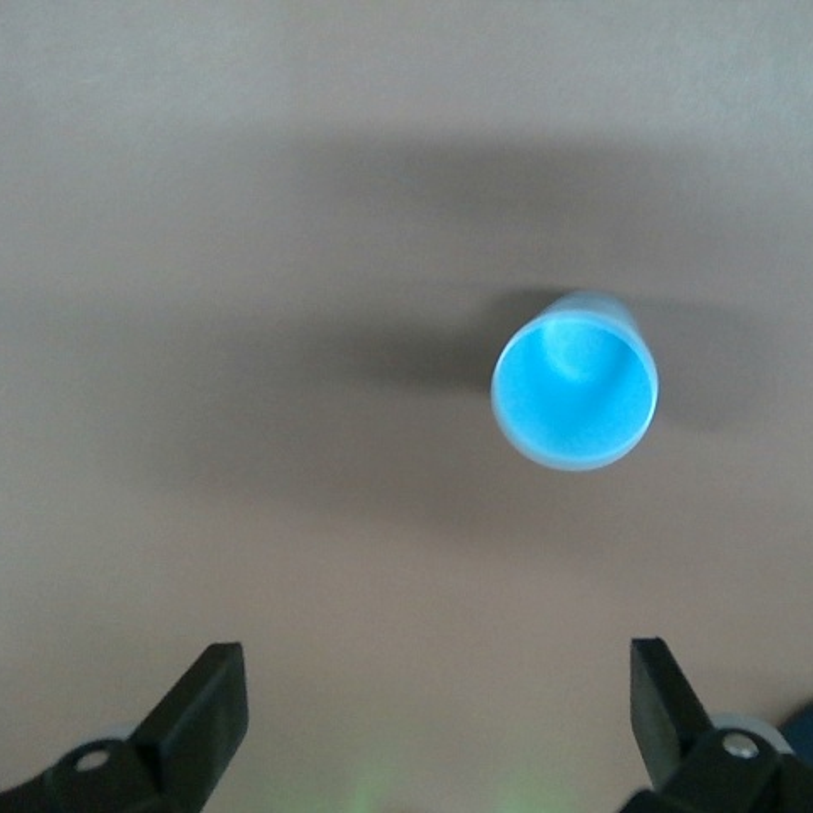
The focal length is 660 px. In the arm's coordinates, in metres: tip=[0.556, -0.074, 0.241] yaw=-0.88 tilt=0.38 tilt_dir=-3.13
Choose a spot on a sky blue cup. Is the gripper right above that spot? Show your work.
Sky blue cup: at (575, 385)
Spot straight below the gripper: (561, 346)
Offset right in the picture ≈ 0.010 m
Offset up in the picture ≈ -0.022 m
Picture right, in the arm's axes = (cos(yaw), sin(yaw)) = (cos(-0.88), sin(-0.88)) = (0.637, -0.771)
Picture up, in the arm's axes = (-sin(yaw), cos(yaw)) = (0.771, 0.637)
Move = offset right * picture right + offset up * picture up = 0.010 * (0.637, -0.771) + (-0.022) * (0.771, 0.637) = (-0.011, -0.022) m
New position = tip + move = (0.556, -0.074) + (-0.011, -0.022) = (0.545, -0.096) m
Distance to move = sqrt((-0.011)^2 + (-0.022)^2) = 0.025 m
Lined up (within 0.02 m)? 0.025 >= 0.02, so no
